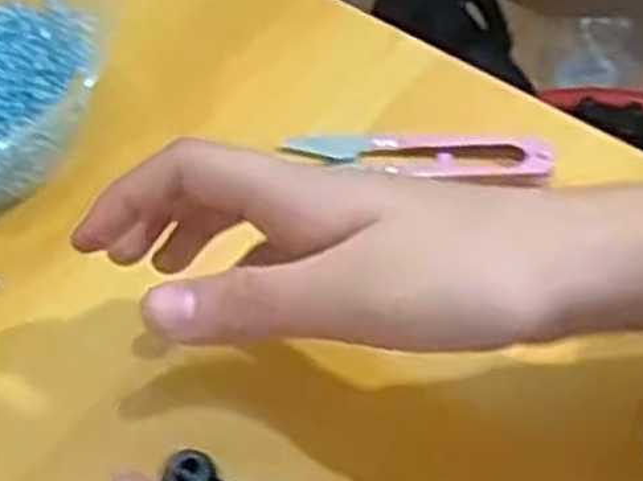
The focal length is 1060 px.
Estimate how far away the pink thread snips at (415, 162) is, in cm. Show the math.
Opposite edges: (283, 153), (554, 160)
True size ≈ 10.5 cm
Apparent size = √((554 − 283)² + (160 − 153)²) = 271 px
Depth = focal length × true size / apparent size = 1060 × 10.5 / 271 = 41.1 cm
